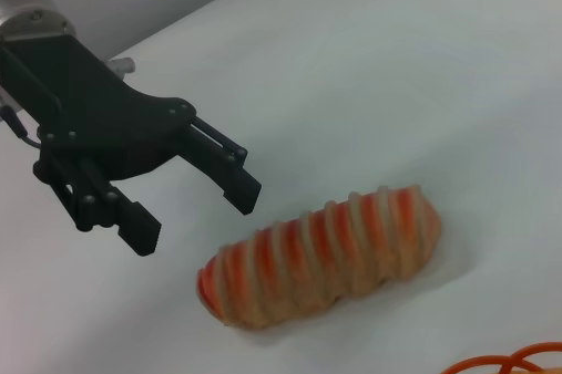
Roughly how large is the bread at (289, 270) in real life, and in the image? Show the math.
Physical size ≈ 14.3 cm
Edge pixels: (203, 304), (438, 213)
Size in the image = √((438 - 203)² + (304 - 213)²) = 252 px
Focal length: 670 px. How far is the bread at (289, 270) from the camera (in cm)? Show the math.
Distance = focal length × physical size / size in the image = 670 × 14.3 / 252 = 38.0 cm
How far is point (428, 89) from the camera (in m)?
0.52
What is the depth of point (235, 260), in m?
0.38
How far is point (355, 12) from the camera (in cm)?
67.9
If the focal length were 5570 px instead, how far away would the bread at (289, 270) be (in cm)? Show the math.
Distance = focal length × physical size / size in the image = 5570 × 14.3 / 252 = 316.1 cm
